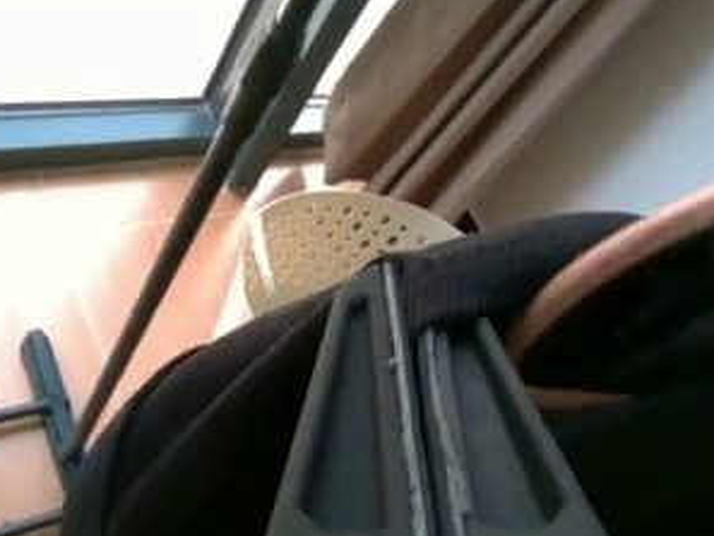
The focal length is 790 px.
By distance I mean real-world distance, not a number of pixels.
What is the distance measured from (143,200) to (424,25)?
0.60 m

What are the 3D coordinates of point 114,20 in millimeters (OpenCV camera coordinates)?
(-438, -444, 1439)

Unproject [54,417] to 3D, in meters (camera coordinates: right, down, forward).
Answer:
(-0.443, 0.219, 1.124)

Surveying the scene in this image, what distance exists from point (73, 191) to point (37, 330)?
1.081 ft

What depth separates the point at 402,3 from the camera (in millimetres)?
1389

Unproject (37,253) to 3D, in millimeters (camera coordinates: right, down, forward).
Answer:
(-539, -23, 1315)

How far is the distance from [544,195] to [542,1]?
41.6cm

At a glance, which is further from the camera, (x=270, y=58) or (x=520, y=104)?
(x=520, y=104)

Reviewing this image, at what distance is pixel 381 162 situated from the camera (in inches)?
63.48

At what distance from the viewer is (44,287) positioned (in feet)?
4.21

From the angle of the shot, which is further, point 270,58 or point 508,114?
point 508,114

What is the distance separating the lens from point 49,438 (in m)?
1.12

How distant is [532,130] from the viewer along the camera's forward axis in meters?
1.37

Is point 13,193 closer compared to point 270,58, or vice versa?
point 270,58

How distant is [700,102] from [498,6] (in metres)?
0.36

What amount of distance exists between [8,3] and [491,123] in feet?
2.78

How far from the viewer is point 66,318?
49.85 inches

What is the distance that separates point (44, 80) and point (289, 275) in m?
0.60

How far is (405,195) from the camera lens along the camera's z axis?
1578mm

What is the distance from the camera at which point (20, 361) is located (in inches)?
46.71

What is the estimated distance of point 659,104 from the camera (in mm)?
1339
